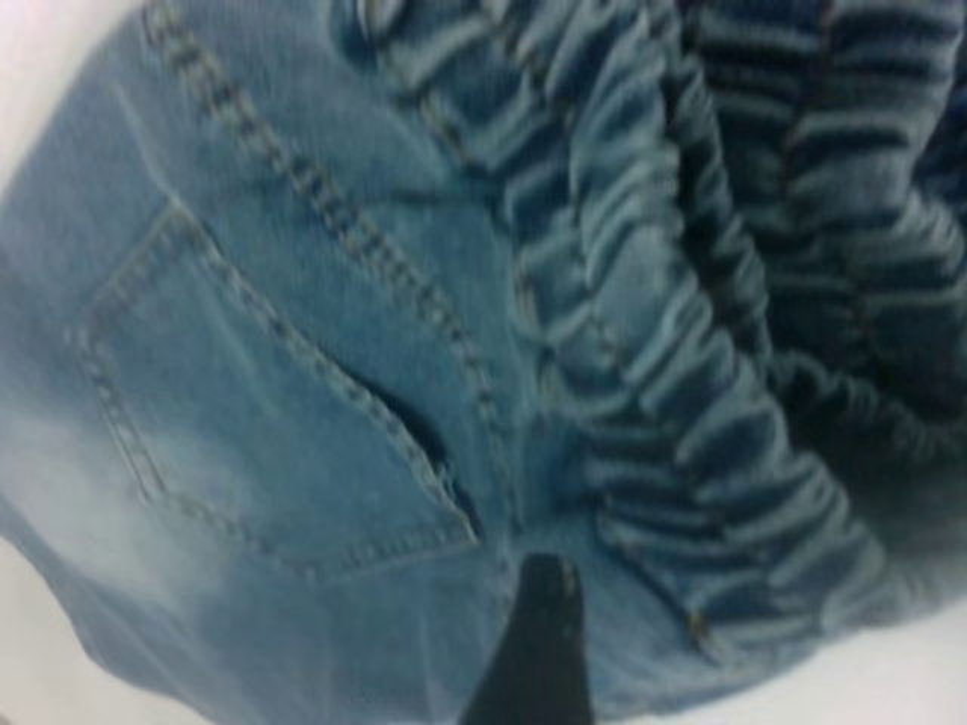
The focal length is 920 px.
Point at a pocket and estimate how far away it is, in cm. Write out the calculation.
Pixel: (247, 434)
Opposite edges: (98, 297), (400, 561)
Size in the image = sqrt((400 - 98)^2 + (561 - 297)^2) = 401 px
Actual size: about 11.9 cm
Distance from the camera = focal length * actual size / size in the image = 920 * 11.9 / 401 = 27.3 cm
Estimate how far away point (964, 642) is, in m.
0.24
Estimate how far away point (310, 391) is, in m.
0.25
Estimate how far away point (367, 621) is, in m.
0.31
